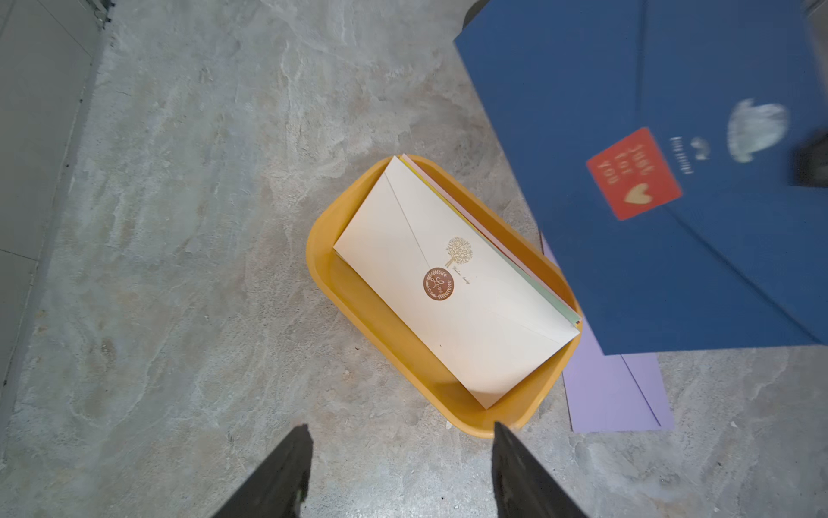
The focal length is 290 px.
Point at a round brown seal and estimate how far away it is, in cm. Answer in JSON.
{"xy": [438, 283], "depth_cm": 28.3}
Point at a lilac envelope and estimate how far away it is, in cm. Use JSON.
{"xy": [616, 394], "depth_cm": 30.4}
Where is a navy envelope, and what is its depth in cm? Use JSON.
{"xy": [705, 274], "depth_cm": 14.9}
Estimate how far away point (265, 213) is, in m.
0.332
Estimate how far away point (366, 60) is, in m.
0.400
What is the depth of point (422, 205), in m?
0.279
